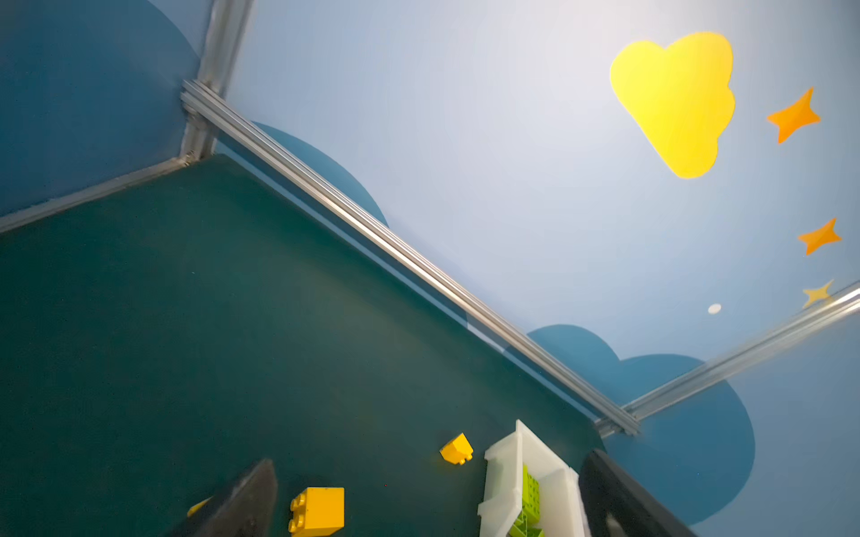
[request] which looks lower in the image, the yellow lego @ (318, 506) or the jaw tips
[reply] the yellow lego @ (318, 506)
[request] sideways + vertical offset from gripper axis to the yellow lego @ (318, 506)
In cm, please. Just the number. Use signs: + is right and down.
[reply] [-9.6, 20.3]
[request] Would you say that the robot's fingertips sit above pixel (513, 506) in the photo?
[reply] yes
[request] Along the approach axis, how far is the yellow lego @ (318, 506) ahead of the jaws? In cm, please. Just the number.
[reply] 10.8
